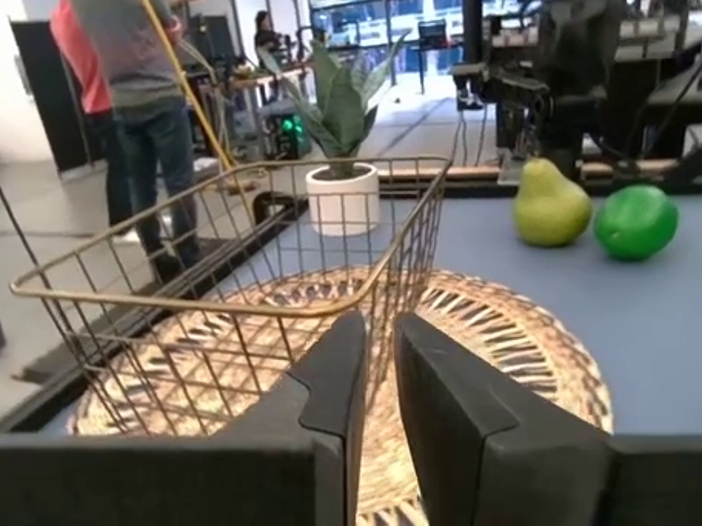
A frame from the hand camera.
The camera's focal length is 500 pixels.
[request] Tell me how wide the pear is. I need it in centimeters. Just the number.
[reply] 7.7
